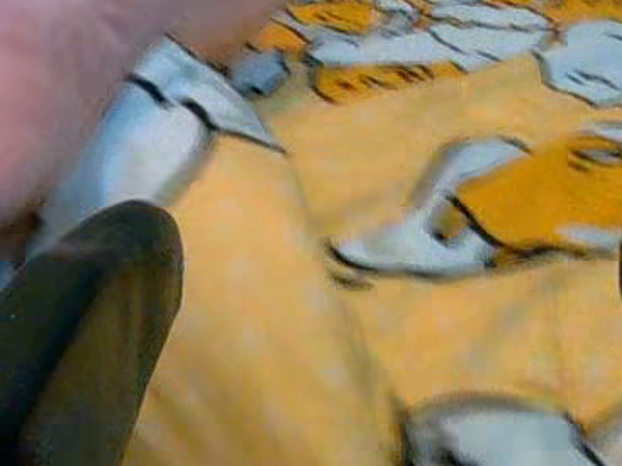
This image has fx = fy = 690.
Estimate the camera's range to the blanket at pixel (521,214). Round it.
around 37 centimeters
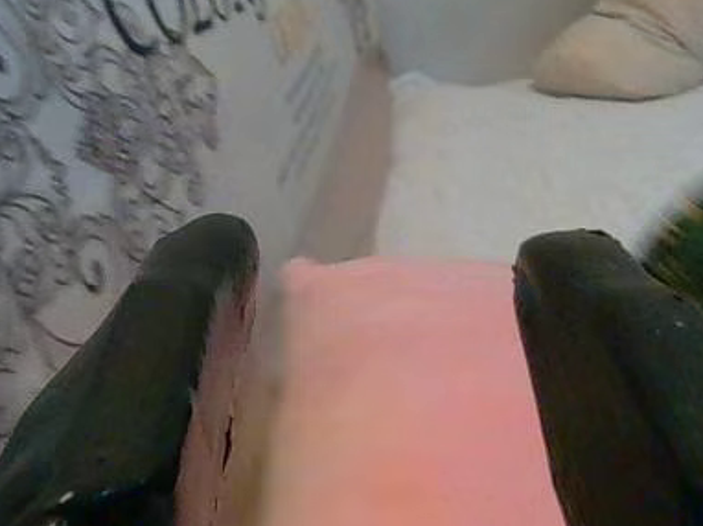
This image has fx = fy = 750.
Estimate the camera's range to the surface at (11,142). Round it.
around 24 centimeters
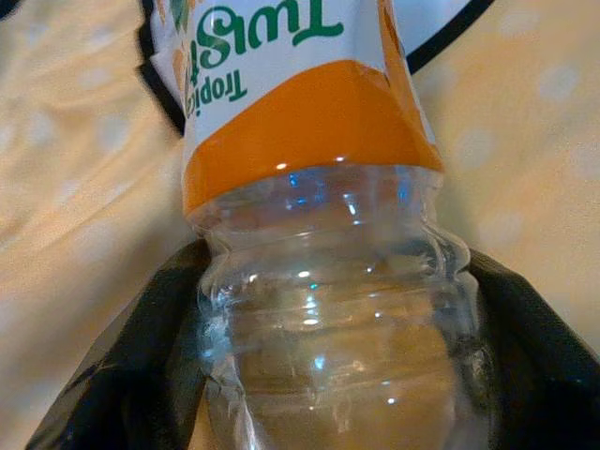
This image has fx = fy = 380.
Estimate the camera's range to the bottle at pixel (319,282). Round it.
around 7 centimeters
